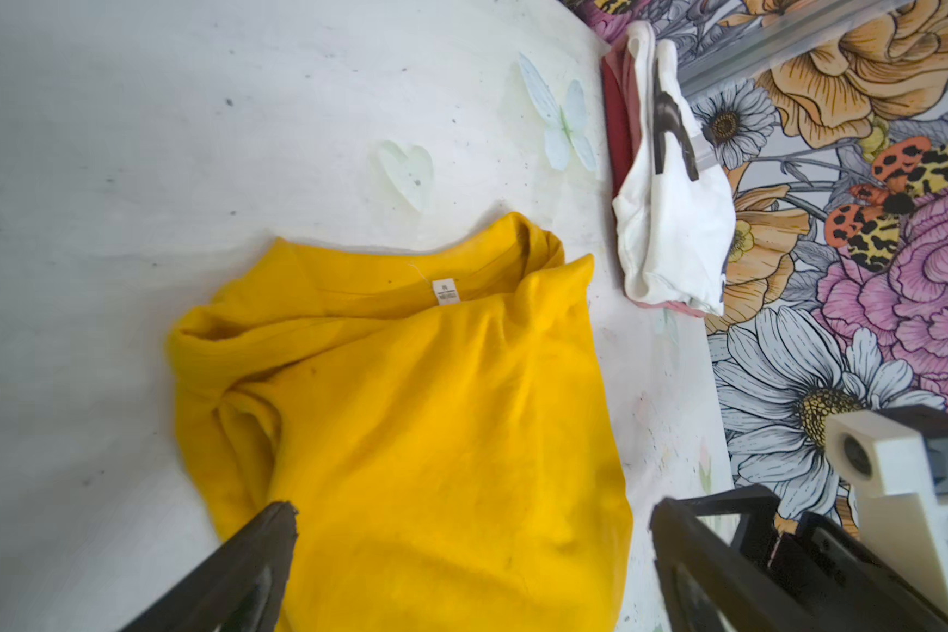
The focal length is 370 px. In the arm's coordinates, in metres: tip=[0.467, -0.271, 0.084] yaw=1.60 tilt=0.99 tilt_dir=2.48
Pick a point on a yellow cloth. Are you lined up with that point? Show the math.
Yellow cloth: at (388, 409)
Spot straight below the gripper: (372, 496)
Gap right in the picture ≈ 0.004 m
Gap up in the picture ≈ 0.027 m
Picture right, in the arm's axes = (cos(yaw), sin(yaw)) = (cos(1.60), sin(1.60)) = (-0.029, 1.000)
Picture up, in the arm's axes = (-sin(yaw), cos(yaw)) = (-1.000, -0.029)
Move = gap right * picture right + gap up * picture up = 0.004 * (-0.029, 1.000) + 0.027 * (-1.000, -0.029) = (-0.027, 0.003) m
New position = tip + move = (0.467, -0.271) + (-0.027, 0.003) = (0.440, -0.268) m
Length of the move = sqrt((-0.027)^2 + 0.003^2) = 0.027 m
Lined up (within 0.02 m)? 0.027 >= 0.02, so no
